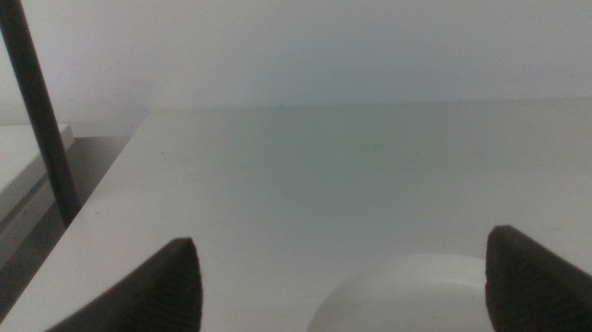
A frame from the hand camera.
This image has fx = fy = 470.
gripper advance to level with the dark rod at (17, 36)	0.297 m.
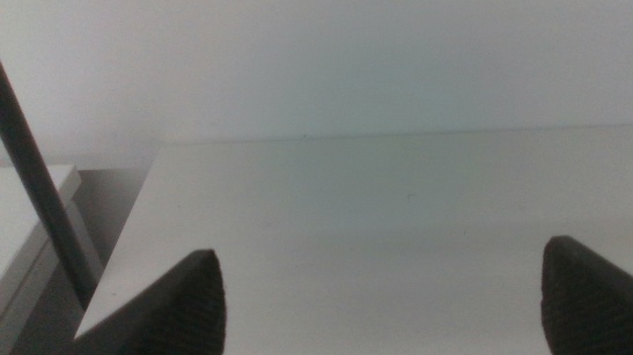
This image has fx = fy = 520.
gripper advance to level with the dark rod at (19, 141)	0.279 m.
